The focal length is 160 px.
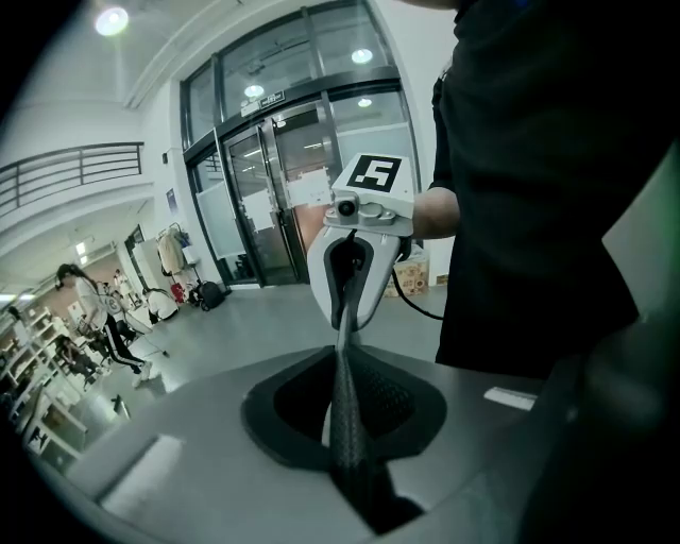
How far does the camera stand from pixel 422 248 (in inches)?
59.01

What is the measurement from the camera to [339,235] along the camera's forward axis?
6.83 inches

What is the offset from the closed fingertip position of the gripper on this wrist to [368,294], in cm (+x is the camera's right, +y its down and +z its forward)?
(1.6, -3.3, 2.3)

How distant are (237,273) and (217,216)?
3.144ft

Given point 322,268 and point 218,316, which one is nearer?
point 322,268

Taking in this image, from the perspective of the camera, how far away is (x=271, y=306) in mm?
1791

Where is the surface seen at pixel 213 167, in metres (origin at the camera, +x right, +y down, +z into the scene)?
(-1.781, -1.450, 1.681)

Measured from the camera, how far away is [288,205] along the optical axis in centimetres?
172.1

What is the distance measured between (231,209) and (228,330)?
5.122 feet

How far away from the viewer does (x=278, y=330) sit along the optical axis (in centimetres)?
141.6

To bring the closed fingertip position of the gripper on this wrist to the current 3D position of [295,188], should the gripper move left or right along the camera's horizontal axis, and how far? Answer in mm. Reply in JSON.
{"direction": "left", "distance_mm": 493}

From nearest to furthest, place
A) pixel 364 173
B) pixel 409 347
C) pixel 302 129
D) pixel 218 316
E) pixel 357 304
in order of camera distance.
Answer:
pixel 357 304
pixel 364 173
pixel 409 347
pixel 302 129
pixel 218 316

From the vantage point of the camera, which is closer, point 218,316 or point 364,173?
point 364,173

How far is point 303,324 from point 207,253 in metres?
1.997

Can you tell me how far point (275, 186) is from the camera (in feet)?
5.440

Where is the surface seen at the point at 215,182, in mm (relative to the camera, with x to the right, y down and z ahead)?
(-1767, -1252, 1777)

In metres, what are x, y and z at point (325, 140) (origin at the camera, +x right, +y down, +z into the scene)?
(-0.144, -1.325, 1.380)

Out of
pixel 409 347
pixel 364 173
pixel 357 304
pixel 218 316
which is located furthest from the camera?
pixel 218 316

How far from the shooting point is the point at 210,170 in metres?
1.703

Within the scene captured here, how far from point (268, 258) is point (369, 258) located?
2206mm

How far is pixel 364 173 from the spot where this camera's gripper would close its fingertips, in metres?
0.174

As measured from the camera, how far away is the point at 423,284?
57.63 inches

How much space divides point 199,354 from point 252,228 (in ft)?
5.228

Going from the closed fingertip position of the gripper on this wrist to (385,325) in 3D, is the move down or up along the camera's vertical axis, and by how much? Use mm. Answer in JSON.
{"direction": "down", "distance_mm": 408}

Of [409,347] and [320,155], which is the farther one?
[320,155]

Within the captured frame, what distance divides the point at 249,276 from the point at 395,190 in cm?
268.1

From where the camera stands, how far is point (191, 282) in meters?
2.103
